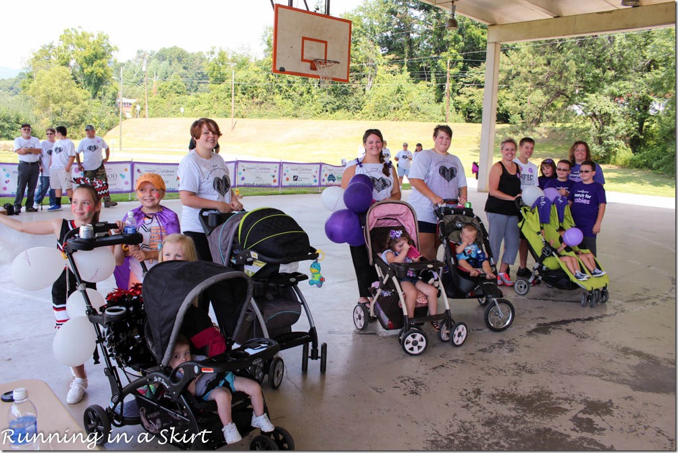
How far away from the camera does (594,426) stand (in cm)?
303

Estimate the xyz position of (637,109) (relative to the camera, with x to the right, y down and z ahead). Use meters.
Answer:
(15.09, -5.90, 27.39)

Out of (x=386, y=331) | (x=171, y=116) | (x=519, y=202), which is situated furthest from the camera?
(x=171, y=116)

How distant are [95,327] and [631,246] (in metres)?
8.37

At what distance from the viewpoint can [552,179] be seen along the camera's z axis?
617 centimetres

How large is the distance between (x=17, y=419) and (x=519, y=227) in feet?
16.4

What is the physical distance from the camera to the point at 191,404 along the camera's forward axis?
233 cm

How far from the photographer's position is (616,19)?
12164 millimetres

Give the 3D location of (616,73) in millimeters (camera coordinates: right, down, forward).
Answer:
(14117, -7787, 27547)

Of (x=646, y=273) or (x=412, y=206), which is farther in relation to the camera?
(x=646, y=273)

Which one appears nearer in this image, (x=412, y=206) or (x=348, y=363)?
(x=348, y=363)

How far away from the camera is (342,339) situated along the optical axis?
418cm

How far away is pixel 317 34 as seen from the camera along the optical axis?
30.2ft

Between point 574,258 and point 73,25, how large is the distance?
44.8 m

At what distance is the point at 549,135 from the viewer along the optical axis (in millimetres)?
31562

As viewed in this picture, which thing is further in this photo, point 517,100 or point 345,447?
point 517,100

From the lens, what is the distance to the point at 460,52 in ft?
124

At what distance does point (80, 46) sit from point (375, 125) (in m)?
23.4

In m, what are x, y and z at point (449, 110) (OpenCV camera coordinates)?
(7.64, -8.04, 37.53)

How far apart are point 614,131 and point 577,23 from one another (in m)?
17.2

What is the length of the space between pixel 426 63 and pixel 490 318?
3773 centimetres

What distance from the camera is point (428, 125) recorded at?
36.8m

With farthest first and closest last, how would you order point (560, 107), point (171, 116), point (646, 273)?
point (171, 116)
point (560, 107)
point (646, 273)
